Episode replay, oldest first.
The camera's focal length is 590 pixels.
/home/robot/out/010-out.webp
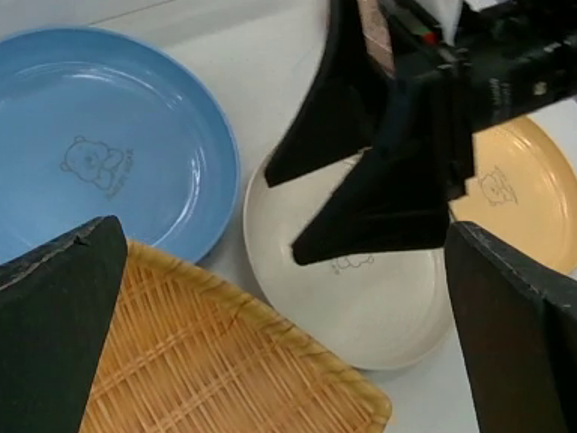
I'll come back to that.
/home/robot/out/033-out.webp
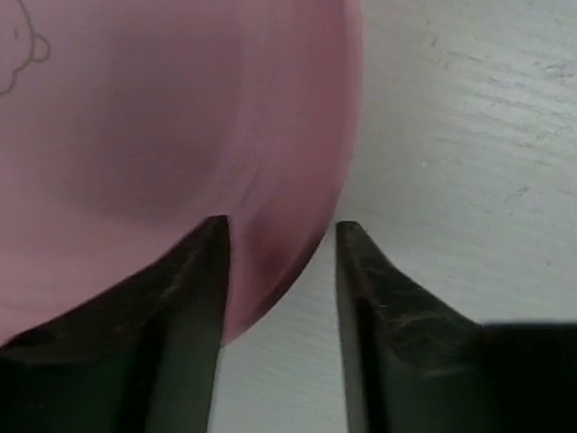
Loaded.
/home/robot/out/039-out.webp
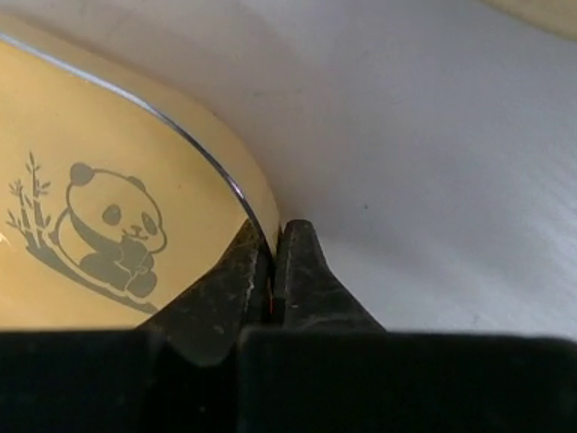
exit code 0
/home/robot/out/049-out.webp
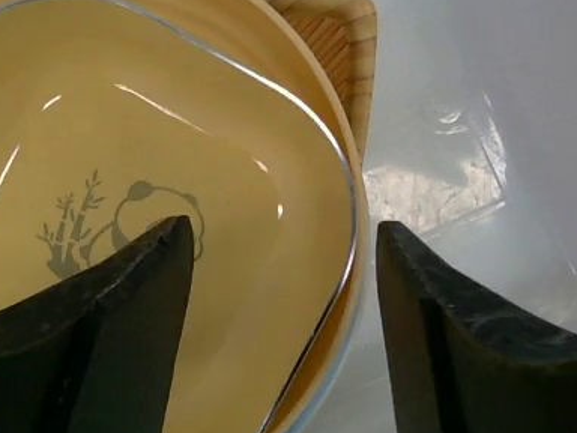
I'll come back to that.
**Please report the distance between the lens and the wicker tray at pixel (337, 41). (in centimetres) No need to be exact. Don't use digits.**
twenty-two centimetres

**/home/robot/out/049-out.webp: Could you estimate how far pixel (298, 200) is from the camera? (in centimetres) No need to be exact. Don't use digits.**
twenty-one centimetres

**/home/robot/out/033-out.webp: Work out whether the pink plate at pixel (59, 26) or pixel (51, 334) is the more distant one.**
the pink plate at pixel (59, 26)

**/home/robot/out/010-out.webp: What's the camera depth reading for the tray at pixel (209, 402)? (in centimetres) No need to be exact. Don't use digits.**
thirty-eight centimetres

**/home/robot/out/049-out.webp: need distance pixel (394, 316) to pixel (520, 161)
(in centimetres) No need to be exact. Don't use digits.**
eighteen centimetres

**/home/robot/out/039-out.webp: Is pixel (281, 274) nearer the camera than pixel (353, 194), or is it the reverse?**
pixel (281, 274)

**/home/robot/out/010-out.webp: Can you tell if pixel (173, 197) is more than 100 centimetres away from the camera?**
no

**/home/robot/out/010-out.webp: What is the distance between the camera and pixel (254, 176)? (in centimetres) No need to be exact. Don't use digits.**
forty-six centimetres

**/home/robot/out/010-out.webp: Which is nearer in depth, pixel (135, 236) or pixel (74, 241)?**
pixel (74, 241)

